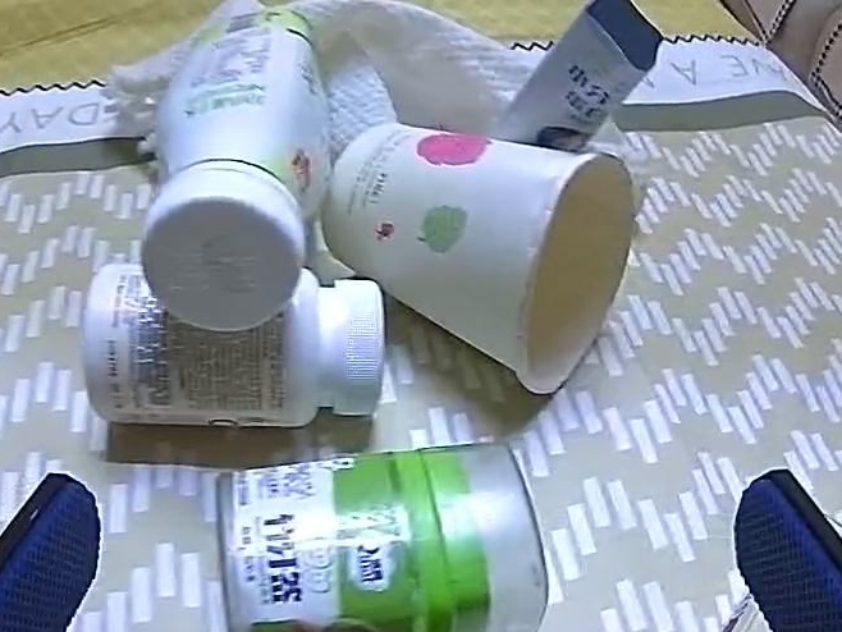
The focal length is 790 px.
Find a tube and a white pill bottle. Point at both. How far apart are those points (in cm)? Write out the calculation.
Tube: at (580, 79), depth ≈ 21.7 cm
White pill bottle: at (224, 349), depth ≈ 20.1 cm
Gap in the image plane ≈ 12.2 cm
Depth gap = 21.7 − 20.1 = 1.6 cm
Total distance = √(gap in the image plane² + depth gap²) = √(12.2² + 1.6²) = 12.3 cm
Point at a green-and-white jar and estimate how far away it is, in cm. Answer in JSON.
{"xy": [376, 558], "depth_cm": 15.7}
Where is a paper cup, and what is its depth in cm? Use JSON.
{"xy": [490, 246], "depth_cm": 21.1}
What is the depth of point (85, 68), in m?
0.36
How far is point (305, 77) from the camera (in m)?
0.24
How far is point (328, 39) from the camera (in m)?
0.30
